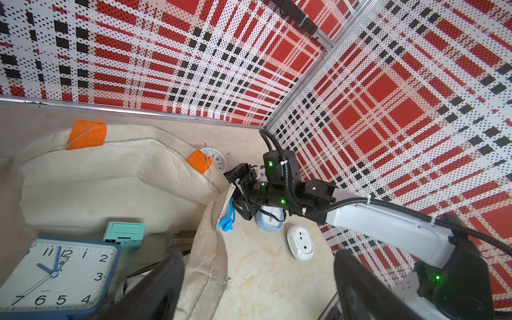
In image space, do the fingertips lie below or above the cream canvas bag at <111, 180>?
Below.
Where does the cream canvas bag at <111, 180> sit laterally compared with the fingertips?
26.3 centimeters to the left.
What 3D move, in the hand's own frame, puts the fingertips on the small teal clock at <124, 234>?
24.5 centimeters to the left / 17.6 centimeters down / 17.3 centimeters forward.
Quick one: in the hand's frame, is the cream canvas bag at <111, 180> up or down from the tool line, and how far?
8.9 centimeters down.
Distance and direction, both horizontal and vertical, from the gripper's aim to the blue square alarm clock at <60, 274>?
30.9 centimeters to the left / 19.0 centimeters down.
